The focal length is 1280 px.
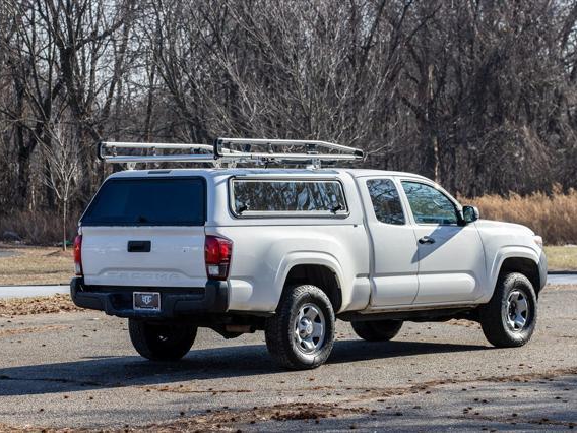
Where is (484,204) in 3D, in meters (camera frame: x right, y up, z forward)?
(5.85, 0.35, 38.16)

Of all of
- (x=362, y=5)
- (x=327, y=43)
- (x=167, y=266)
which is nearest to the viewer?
(x=167, y=266)

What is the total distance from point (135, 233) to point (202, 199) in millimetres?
733

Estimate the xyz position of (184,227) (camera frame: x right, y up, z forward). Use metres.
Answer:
(-0.94, -0.10, 11.48)

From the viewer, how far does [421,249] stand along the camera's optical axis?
1316cm

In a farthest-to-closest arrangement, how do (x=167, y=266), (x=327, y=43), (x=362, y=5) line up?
(x=362, y=5) → (x=327, y=43) → (x=167, y=266)

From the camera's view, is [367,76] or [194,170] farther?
[367,76]

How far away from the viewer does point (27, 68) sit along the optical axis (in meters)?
48.7

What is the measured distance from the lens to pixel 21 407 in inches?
391

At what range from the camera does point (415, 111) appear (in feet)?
156

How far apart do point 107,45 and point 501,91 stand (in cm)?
1448

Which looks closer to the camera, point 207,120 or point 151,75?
point 207,120

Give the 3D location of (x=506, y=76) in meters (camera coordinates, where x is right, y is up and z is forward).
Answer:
(7.32, 4.69, 42.82)

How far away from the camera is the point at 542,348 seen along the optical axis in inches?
536

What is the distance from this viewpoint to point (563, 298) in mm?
20441

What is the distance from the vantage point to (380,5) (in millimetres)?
43253

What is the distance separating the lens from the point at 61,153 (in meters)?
40.0

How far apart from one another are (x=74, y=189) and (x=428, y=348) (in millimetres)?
30656

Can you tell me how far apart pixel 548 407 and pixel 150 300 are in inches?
153

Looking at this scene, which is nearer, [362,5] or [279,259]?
[279,259]

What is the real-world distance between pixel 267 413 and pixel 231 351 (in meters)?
4.71

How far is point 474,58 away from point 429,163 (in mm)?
4312

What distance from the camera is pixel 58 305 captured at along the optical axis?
19763mm
